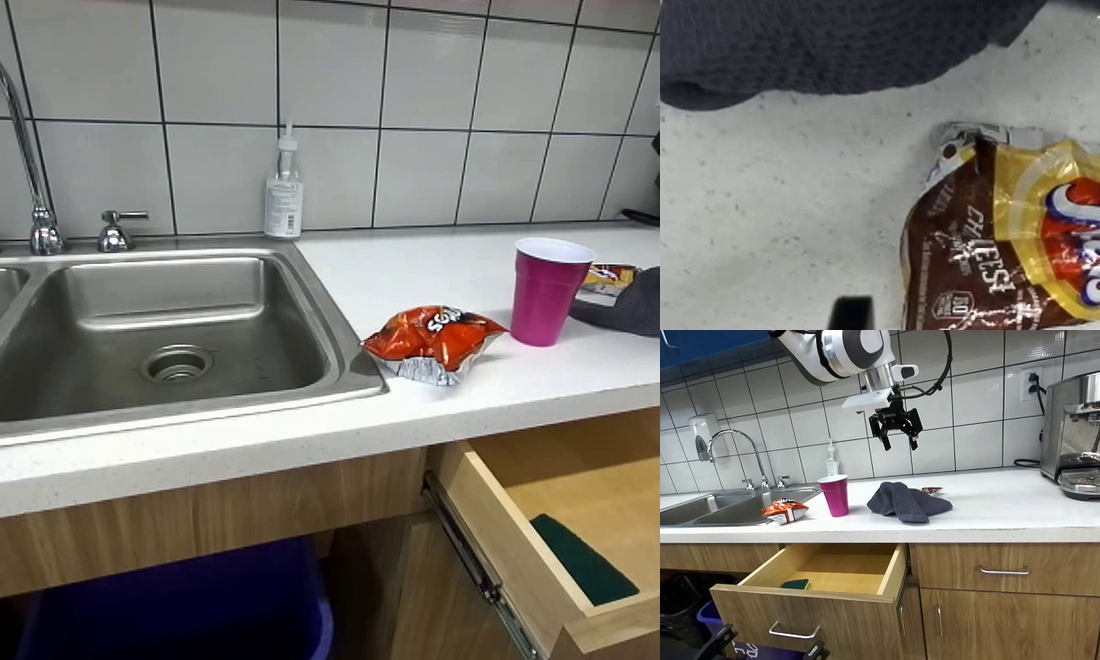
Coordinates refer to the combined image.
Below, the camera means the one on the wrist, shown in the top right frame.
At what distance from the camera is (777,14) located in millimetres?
258

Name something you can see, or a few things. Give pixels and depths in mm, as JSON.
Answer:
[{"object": "snack packet", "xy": [1063, 240], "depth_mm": 327}]

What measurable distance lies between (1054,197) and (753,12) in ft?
0.450

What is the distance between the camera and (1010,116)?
337mm

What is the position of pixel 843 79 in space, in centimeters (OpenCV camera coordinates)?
(-1.1, -2.7, 26.5)

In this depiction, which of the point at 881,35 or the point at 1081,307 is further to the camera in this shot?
the point at 1081,307

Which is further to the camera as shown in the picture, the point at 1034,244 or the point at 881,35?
the point at 1034,244

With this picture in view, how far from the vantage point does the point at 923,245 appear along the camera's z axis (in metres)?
0.339

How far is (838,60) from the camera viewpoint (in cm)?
25.5

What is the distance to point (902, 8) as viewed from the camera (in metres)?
0.235

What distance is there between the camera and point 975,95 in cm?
33.2

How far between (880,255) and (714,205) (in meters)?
0.077

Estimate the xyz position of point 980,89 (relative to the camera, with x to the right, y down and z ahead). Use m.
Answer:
(0.041, -0.030, 0.331)

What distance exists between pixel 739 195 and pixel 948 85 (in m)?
0.103

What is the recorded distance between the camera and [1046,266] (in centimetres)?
33.6

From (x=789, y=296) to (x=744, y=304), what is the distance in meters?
0.022

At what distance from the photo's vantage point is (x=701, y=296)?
39.0 centimetres
